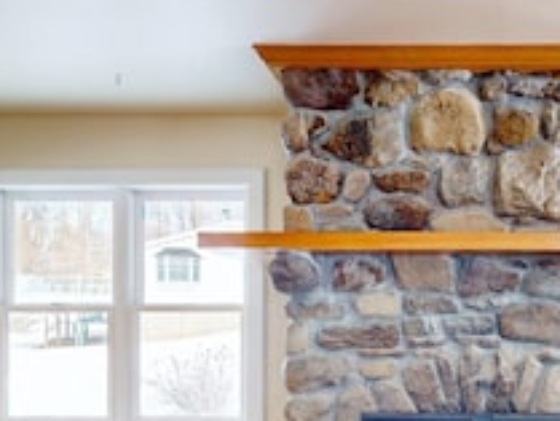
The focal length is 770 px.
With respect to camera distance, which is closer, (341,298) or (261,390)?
(341,298)

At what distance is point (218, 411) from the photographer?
13.5 feet

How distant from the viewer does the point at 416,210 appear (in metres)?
2.96

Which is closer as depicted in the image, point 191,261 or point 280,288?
point 280,288

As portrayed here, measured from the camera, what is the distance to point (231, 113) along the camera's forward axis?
4.16 meters

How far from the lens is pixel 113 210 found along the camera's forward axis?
14.2ft

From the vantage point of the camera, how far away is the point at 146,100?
4.01 m

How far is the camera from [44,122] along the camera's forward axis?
4.40 m

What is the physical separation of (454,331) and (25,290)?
2.51 meters

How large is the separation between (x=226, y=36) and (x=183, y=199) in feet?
4.65

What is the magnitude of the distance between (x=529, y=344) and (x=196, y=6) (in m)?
1.68

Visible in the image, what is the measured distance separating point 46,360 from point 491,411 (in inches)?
99.7

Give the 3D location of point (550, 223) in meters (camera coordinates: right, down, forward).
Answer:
(1.04, 0.04, 2.83)

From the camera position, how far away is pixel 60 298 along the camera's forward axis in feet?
14.4

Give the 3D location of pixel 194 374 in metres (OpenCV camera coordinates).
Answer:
(-0.42, 0.87, 4.17)

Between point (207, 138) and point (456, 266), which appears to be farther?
point (207, 138)

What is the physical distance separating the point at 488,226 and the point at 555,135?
44 cm

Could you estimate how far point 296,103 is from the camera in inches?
124

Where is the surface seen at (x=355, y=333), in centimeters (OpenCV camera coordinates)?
(30, 49, 299)

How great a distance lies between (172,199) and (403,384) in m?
1.87

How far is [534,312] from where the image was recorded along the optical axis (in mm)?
2822
